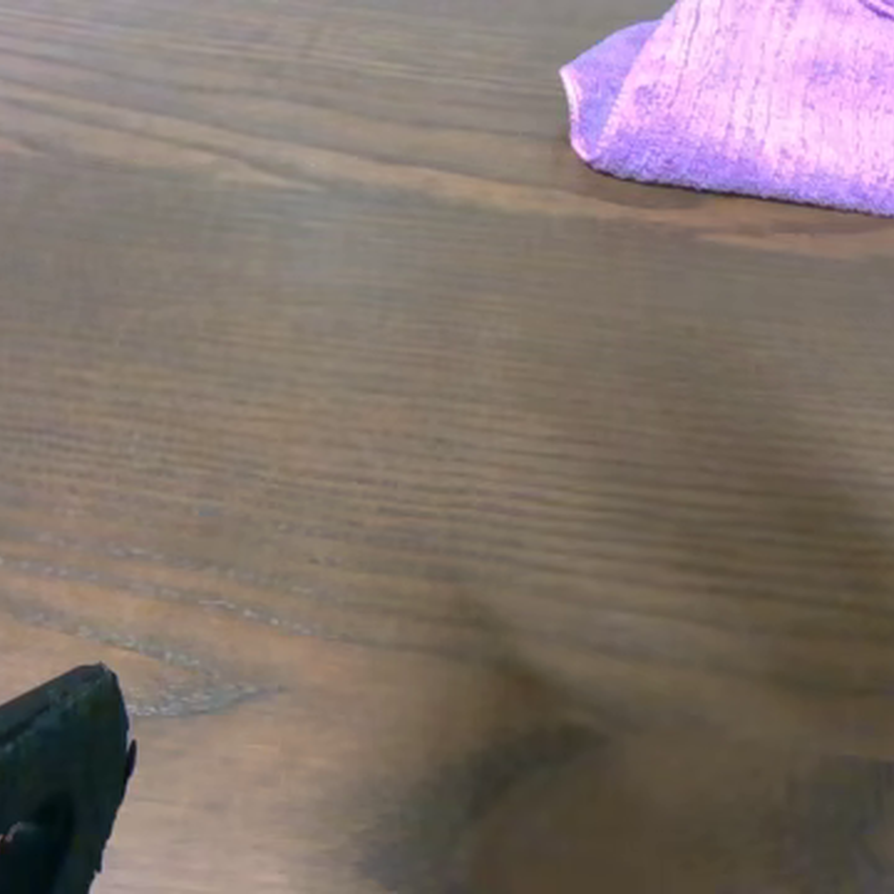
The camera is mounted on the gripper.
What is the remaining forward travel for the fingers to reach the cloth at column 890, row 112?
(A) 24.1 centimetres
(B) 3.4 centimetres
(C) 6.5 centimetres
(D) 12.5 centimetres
(A) 24.1 centimetres
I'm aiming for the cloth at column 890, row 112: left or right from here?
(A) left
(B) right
(B) right
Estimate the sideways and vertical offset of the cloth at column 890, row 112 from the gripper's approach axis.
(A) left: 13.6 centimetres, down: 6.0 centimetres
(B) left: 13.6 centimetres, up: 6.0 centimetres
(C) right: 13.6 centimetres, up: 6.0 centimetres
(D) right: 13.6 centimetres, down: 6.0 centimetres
(C) right: 13.6 centimetres, up: 6.0 centimetres
